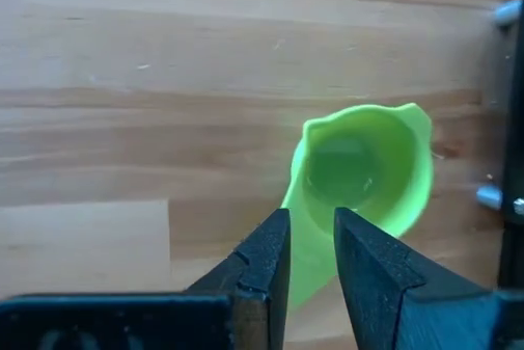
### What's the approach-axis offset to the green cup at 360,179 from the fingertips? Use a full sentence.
Along the tool axis, the green cup at 360,179 sits beyond the tool tip by 76 mm.

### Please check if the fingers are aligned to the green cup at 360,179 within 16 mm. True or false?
False

